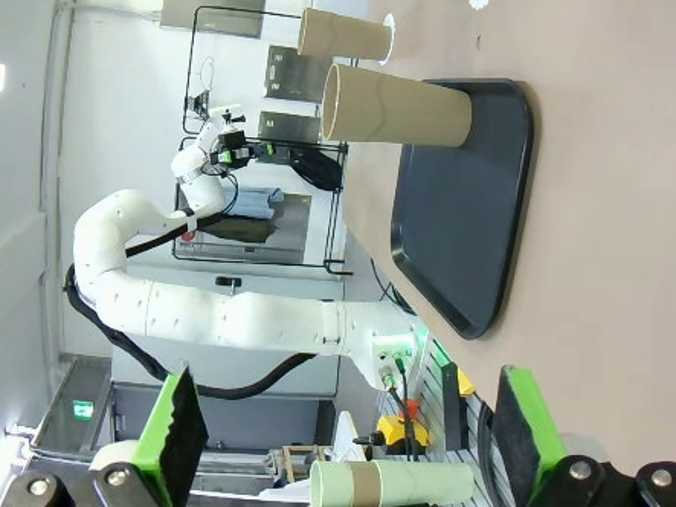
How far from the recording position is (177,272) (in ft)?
14.228

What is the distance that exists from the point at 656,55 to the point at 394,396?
2.742ft

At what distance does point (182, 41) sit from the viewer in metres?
3.923

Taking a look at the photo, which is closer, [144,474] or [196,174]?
[144,474]

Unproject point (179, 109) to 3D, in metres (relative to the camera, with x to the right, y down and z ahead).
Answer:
(-1.223, -1.100, 4.041)

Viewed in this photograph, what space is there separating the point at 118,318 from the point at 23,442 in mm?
3504

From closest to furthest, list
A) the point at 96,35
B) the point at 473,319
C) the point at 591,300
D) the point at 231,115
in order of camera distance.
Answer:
the point at 591,300 → the point at 473,319 → the point at 231,115 → the point at 96,35

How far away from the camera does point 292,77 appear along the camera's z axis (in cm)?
410.4

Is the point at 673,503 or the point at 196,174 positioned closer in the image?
the point at 673,503

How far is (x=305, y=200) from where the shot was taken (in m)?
4.412

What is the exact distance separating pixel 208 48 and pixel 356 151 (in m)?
3.316

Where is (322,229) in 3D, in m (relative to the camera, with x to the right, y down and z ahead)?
(-0.124, -0.191, 4.502)

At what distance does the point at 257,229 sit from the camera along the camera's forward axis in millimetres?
4109

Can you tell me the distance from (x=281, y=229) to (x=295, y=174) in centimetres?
45.4

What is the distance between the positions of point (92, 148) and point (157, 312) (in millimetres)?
3535

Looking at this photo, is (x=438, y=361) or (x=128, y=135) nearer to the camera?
(x=438, y=361)

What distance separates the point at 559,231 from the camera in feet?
1.395

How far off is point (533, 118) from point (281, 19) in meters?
3.939

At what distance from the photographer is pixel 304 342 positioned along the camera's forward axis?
1047mm

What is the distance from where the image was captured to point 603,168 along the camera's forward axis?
0.371 meters

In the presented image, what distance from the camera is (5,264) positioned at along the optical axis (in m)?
3.223

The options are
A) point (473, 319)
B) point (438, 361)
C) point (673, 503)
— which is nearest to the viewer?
point (673, 503)

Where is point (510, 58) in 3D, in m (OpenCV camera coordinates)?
(0.172, -0.193, 0.510)
